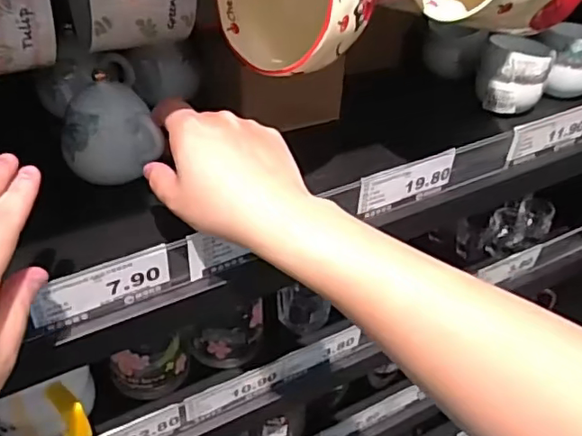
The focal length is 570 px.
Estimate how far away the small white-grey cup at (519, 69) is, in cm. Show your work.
Edge pixels: (525, 37), (498, 114)
True size: about 7.8 cm
Size in pixels = sqrt((525 - 498)^2 + (114 - 37)^2) = 82 px
Distance from the camera = focal length * true size / size in pixels = 570 * 7.8 / 82 = 54.2 cm
